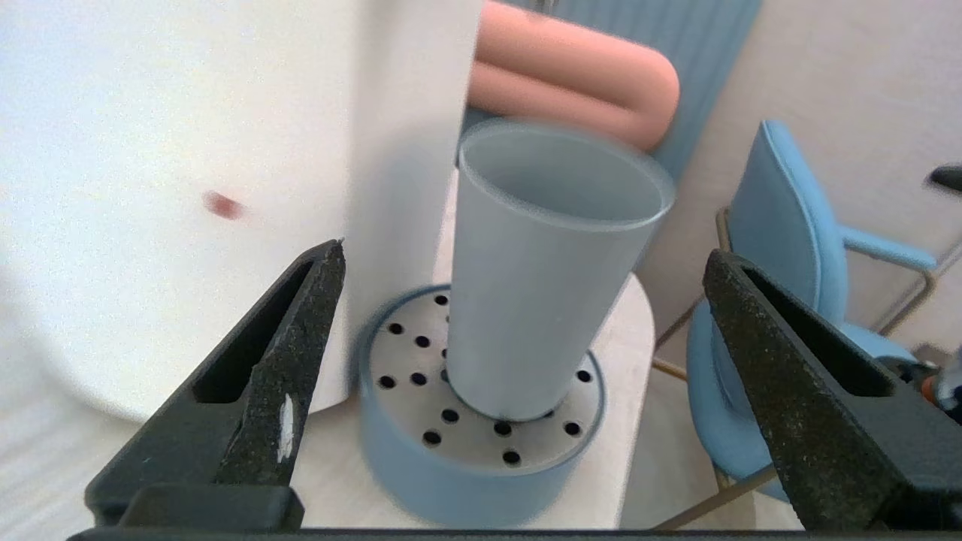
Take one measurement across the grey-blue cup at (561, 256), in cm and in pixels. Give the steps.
Actual span ≈ 13.2 cm
Endpoints: (553, 407), (569, 128)
Span in the image = √((569 - 553)² + (407 - 128)²) = 279 px
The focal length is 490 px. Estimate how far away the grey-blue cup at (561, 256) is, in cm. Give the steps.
Distance from the camera = focal length · actual span / span in the image = 490 · 13.2 / 279 = 23.2 cm
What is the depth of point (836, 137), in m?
1.093
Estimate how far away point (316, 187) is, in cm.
18.4
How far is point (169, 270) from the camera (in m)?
0.190
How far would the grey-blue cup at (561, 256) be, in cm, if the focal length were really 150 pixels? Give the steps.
Distance from the camera = focal length · actual span / span in the image = 150 · 13.2 / 279 = 7.1 cm
